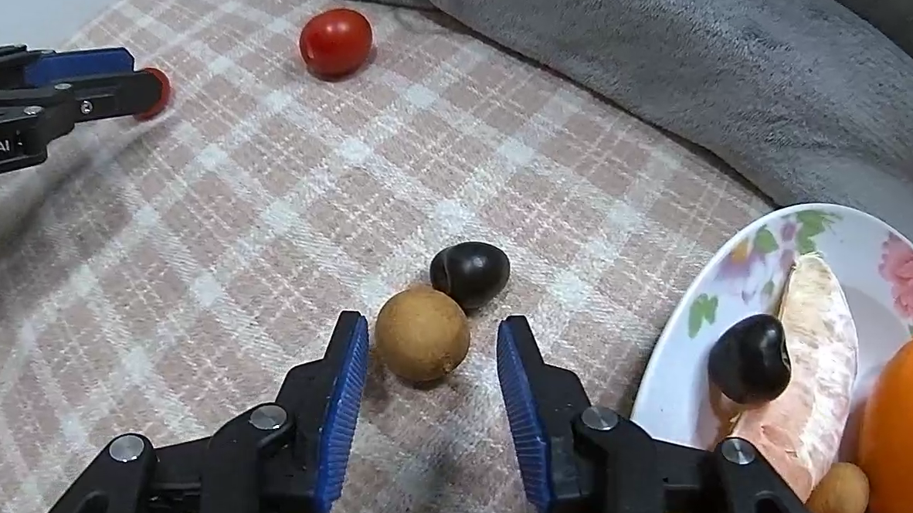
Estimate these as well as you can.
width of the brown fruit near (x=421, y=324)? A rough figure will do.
3 cm
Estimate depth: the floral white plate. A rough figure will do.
12 cm
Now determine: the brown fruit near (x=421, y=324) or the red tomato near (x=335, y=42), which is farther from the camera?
the red tomato
